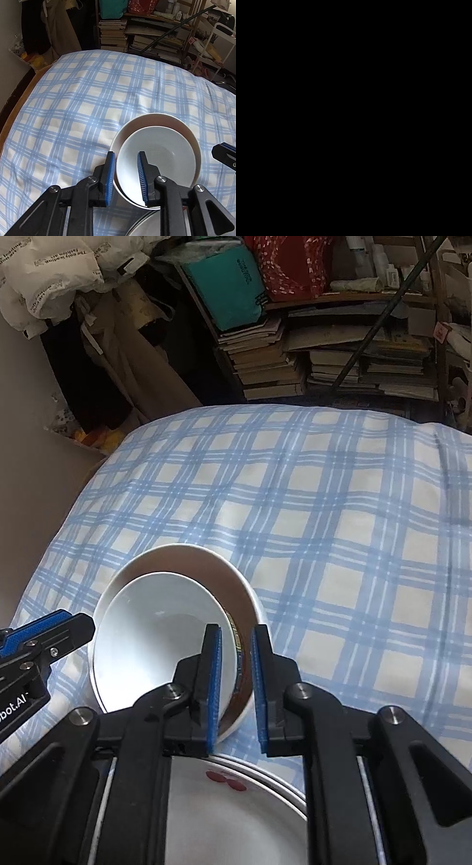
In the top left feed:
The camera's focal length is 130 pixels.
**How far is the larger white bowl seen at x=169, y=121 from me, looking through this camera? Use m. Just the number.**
0.171

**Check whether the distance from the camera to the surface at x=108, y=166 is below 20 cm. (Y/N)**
Y

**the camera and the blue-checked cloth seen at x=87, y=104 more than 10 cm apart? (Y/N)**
Y

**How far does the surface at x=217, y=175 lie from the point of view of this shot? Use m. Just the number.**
0.182

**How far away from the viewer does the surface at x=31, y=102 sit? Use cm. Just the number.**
28.7

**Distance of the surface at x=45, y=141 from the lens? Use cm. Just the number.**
22.3

